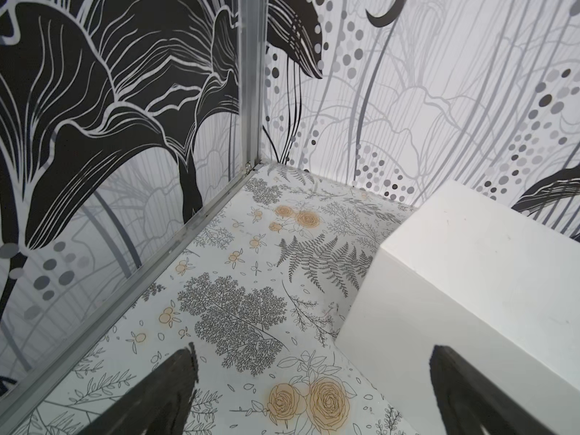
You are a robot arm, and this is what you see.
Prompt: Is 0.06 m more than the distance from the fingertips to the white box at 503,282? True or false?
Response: False.

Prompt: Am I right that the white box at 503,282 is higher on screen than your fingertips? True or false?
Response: True.

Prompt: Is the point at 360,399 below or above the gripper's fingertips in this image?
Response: Below.

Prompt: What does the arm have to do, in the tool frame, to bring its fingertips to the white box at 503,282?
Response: 0.129 m to the right; 0.020 m down; 0.065 m forward.

